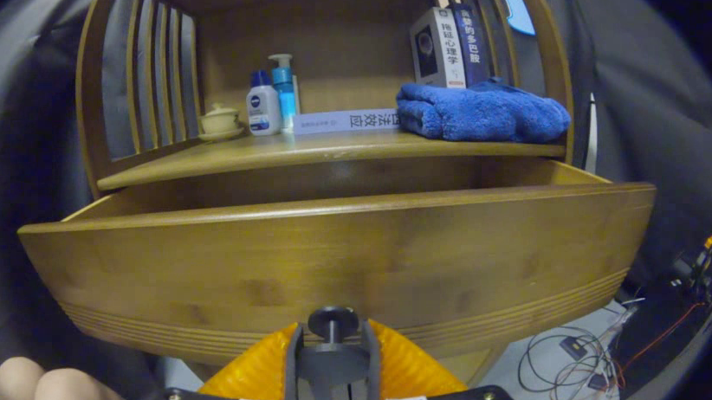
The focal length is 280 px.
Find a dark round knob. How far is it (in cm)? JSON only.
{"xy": [334, 321], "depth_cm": 13.2}
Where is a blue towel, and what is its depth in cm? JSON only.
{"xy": [488, 112], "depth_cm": 21.4}
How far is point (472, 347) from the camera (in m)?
0.151
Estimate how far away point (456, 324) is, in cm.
14.6
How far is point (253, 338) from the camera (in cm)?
14.5
